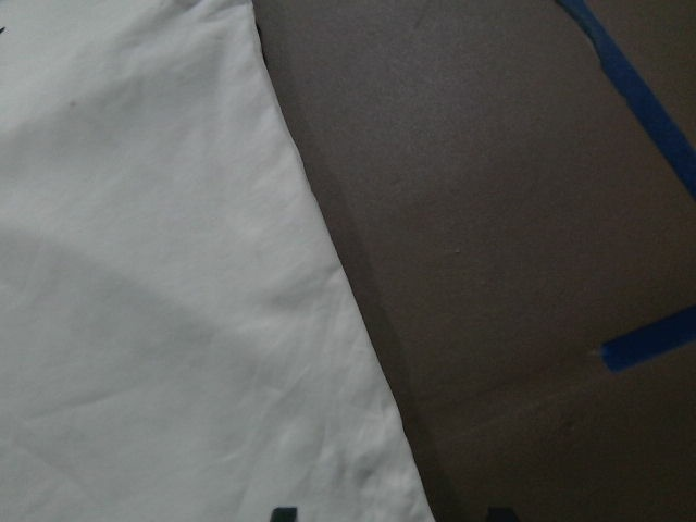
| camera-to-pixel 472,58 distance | 21.3 centimetres |
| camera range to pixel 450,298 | 18.5 centimetres |
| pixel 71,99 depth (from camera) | 25.4 centimetres |
